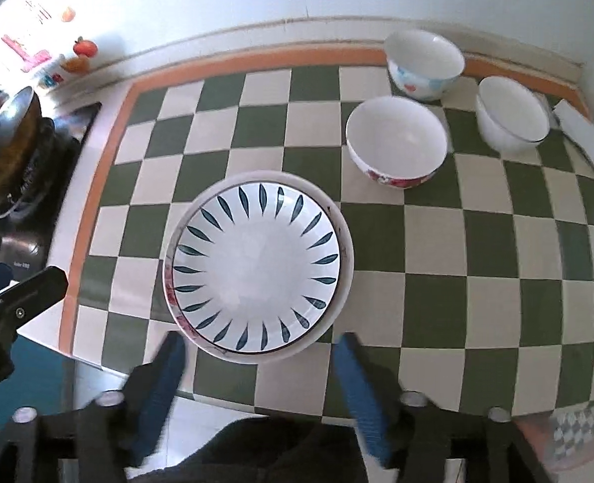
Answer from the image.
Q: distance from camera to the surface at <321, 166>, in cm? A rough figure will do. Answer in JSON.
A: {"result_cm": 37}
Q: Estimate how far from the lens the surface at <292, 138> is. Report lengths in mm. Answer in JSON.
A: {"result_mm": 394}
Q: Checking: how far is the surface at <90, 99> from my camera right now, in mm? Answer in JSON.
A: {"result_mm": 527}
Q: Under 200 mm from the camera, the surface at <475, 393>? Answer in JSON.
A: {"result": false}
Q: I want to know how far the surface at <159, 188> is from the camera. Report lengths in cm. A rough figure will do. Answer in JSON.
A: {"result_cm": 41}
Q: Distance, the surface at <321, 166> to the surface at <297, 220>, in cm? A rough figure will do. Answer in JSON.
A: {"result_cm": 9}
